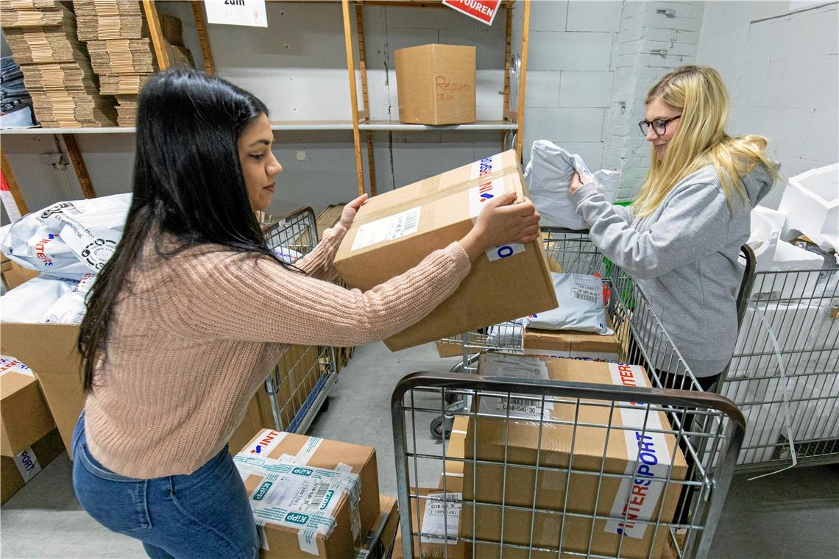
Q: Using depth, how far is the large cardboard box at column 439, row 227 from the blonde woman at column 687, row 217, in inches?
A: Looks like 30.0 in.
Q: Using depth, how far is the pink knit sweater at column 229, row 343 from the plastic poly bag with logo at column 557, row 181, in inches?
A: Looks like 39.8 in.
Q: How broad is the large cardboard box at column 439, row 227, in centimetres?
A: Just about 41.1 cm.
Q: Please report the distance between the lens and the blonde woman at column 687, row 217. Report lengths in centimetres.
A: Looks like 134.9 cm.
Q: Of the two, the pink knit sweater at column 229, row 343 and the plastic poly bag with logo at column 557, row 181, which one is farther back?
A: The plastic poly bag with logo is more distant.
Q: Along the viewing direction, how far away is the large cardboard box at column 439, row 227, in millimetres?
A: That's 978 mm.
